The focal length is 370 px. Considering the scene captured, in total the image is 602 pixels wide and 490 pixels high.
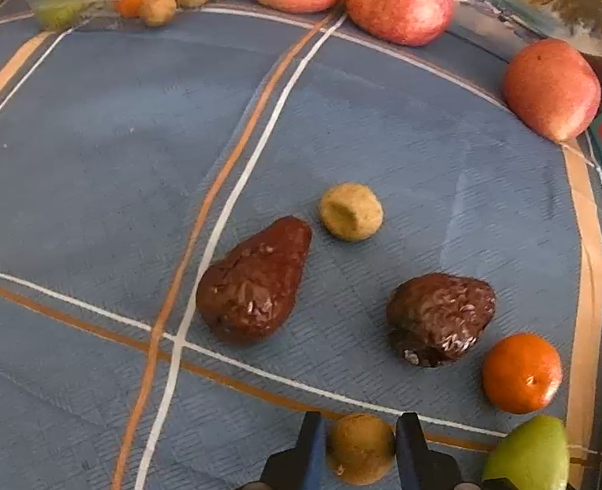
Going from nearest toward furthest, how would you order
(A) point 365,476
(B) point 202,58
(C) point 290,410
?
(A) point 365,476, (C) point 290,410, (B) point 202,58

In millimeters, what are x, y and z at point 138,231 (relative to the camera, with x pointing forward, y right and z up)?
(144, -69, 8)

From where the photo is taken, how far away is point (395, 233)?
0.520ft

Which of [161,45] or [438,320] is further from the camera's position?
[161,45]

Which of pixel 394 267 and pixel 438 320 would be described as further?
pixel 394 267

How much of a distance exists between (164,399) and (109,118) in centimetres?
14.4

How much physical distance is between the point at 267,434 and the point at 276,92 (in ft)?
0.537

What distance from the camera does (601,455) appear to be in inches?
4.91

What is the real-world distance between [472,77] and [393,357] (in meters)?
0.213

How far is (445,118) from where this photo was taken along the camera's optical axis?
196mm

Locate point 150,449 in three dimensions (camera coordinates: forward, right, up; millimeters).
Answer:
(110, -58, -70)

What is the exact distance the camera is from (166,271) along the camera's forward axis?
139 millimetres

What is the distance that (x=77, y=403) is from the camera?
112 millimetres

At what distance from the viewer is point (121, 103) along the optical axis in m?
0.174

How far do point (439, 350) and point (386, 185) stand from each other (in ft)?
0.273

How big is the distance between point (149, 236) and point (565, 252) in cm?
21.2

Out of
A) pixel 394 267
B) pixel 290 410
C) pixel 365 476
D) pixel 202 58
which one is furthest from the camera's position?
pixel 202 58

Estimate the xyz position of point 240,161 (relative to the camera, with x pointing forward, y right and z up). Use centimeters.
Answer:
(16.5, -2.8, 3.9)

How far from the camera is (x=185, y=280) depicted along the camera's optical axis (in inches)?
5.44

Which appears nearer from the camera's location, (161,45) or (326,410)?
(326,410)

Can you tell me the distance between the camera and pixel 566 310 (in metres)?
0.154

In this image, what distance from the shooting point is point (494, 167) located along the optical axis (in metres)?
0.185

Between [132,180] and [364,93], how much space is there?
12.9 centimetres
